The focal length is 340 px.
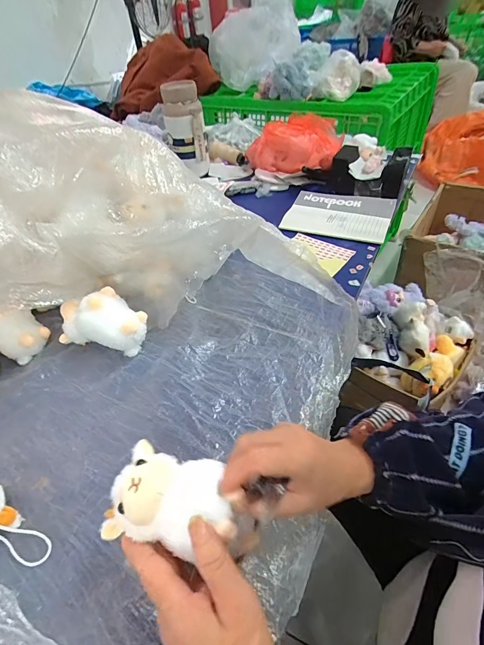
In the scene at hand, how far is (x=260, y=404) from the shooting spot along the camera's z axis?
39.8 centimetres

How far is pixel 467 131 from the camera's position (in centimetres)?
201.5

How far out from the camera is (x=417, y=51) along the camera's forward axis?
6.921ft

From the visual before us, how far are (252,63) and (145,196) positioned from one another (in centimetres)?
84.3

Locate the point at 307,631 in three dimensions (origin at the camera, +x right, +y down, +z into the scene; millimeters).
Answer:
(125, 595, 655)

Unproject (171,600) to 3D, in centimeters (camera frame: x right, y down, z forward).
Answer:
(-4.5, 17.6, 21.6)

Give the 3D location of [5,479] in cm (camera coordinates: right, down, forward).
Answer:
(-24.6, 16.3, 35.5)

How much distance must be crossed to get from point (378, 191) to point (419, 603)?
0.677m

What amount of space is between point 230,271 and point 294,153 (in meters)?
0.406

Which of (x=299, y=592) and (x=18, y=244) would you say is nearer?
(x=299, y=592)

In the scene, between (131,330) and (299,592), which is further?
(131,330)

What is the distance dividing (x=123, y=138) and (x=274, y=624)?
511 mm

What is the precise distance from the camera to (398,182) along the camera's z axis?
73.3 centimetres

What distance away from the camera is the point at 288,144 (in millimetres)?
777

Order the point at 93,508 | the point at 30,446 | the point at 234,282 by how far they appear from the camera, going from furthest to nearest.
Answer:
the point at 234,282
the point at 30,446
the point at 93,508

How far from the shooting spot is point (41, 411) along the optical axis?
0.411m

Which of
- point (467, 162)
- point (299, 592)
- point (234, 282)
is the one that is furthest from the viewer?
point (467, 162)

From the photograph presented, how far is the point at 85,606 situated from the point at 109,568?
0.027 m

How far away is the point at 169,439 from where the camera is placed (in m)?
0.368

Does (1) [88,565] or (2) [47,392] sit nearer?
(1) [88,565]

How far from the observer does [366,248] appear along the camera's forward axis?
0.610 metres

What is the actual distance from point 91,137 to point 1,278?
19.0 cm

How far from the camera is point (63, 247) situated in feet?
1.355
